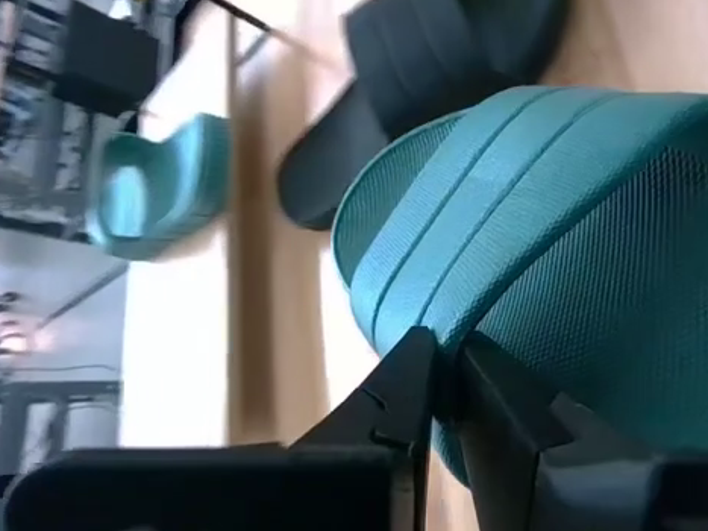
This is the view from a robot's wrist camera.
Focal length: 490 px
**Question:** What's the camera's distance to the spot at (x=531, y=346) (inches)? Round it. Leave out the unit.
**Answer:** 5

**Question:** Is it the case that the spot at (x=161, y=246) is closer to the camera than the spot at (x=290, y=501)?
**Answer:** No.

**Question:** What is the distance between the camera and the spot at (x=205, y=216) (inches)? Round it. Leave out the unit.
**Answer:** 16

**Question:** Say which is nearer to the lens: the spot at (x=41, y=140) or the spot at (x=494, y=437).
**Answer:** spot at (x=494, y=437)

